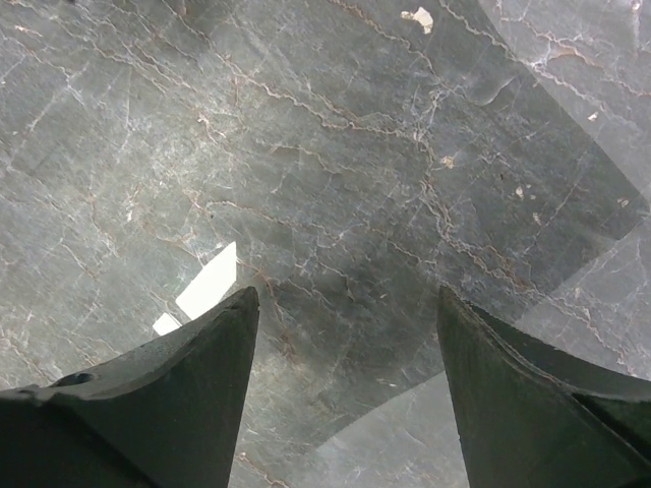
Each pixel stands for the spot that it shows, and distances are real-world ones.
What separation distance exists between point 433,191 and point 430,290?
1.36 inches

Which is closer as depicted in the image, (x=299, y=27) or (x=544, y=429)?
(x=544, y=429)

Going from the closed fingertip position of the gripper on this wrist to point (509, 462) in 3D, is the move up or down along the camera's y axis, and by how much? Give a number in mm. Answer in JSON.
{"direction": "down", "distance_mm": 24}

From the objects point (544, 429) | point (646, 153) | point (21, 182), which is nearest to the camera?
point (544, 429)

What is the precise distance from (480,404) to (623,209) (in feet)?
0.298

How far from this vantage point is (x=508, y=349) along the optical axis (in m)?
0.088

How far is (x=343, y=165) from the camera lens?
0.490 feet

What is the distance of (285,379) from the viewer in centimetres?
16.4

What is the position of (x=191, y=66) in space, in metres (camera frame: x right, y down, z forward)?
(-0.045, -0.060, 0.150)

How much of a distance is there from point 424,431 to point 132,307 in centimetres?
11.8

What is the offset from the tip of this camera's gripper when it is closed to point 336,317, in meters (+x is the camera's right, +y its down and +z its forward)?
(-0.003, 0.009, 0.009)

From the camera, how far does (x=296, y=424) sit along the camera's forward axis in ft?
0.547

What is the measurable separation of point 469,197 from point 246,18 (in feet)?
0.310

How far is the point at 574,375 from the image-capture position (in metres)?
0.073

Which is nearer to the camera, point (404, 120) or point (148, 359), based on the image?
point (148, 359)

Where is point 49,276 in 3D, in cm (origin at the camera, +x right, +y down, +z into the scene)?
(-10.2, 1.2, 16.8)

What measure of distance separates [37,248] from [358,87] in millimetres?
130

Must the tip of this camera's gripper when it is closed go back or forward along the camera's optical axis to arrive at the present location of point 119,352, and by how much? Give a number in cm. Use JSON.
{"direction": "forward", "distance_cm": 2.1}

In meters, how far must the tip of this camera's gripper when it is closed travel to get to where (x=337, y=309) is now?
0.011

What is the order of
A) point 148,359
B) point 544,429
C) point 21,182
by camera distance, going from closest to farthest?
1. point 544,429
2. point 148,359
3. point 21,182

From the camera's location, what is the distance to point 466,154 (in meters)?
0.144

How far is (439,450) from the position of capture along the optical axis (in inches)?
6.38

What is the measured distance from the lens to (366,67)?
14.3 centimetres

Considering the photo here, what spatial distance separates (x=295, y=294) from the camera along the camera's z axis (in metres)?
0.159

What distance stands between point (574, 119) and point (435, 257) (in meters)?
0.064

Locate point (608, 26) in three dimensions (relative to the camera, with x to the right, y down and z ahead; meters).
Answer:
(0.090, -0.069, 0.133)

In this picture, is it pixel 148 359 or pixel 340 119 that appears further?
pixel 340 119
